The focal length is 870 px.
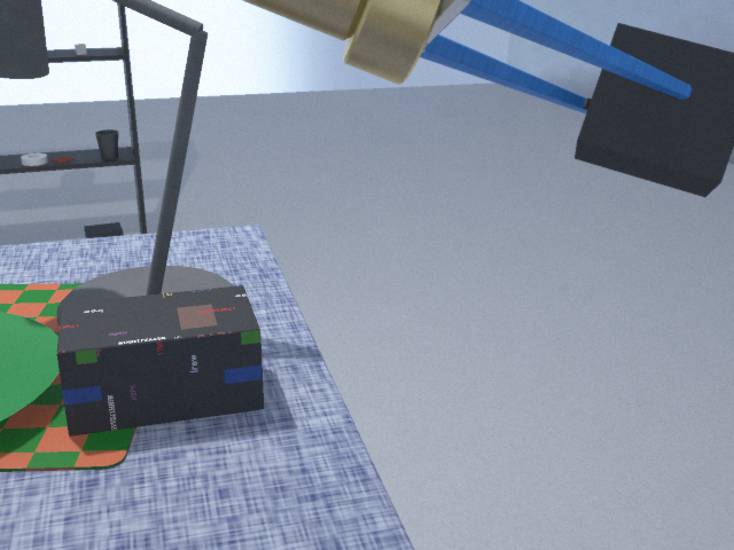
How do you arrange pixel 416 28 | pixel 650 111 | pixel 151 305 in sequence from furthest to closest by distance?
pixel 151 305
pixel 650 111
pixel 416 28

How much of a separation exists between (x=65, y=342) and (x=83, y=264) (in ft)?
1.02

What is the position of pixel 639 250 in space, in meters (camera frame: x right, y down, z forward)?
(0.875, -0.079, 2.798)

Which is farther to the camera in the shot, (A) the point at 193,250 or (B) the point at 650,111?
(A) the point at 193,250

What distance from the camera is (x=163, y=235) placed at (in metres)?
0.70

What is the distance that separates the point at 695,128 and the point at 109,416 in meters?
0.39

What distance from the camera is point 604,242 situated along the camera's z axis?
2.87 meters

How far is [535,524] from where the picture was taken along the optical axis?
1535 millimetres

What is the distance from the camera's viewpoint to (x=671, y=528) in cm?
152.5

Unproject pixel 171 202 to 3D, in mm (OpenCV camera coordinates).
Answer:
(-154, -57, 687)

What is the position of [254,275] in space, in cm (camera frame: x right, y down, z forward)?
(-10.7, 0.1, 82.4)

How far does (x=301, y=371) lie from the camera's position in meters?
0.65

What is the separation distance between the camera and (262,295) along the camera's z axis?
30.78 inches

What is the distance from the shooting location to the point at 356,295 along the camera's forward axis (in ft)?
8.07

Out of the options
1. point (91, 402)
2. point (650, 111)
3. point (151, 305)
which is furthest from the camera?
point (151, 305)

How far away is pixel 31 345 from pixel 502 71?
1.365 ft

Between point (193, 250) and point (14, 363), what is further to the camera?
point (193, 250)

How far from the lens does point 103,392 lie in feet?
1.83

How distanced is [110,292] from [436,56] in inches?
16.19

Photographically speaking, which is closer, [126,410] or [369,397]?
[126,410]

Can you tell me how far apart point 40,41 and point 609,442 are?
143.4 cm

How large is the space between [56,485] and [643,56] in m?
0.40

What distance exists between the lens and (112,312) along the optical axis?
1.953 ft
